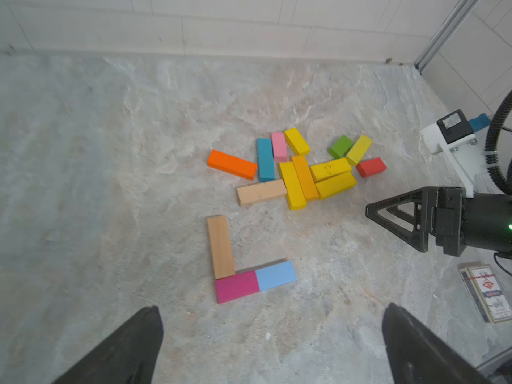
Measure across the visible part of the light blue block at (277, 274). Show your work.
True size ≈ 5.6 cm
Edge pixels: (258, 281), (294, 270)
Size in the image = √((294 − 258)² + (281 − 270)²) = 38 px
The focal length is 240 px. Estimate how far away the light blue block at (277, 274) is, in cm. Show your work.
Depth = focal length × true size ÷ size in the image = 240 × 5.6 ÷ 38 = 35.4 cm
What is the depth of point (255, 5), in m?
0.545
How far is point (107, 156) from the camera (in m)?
0.401
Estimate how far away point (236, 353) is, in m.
0.308
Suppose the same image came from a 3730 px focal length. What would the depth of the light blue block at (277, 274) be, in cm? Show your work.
Depth = focal length × true size ÷ size in the image = 3730 × 5.6 ÷ 38 = 549.7 cm
